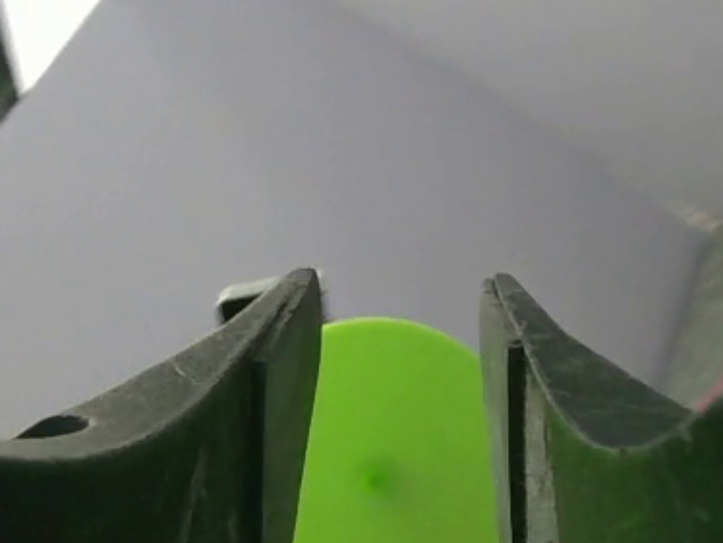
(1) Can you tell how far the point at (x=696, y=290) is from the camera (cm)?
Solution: 101.7
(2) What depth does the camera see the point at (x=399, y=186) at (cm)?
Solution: 99.2
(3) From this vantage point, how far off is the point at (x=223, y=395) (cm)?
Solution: 8.9
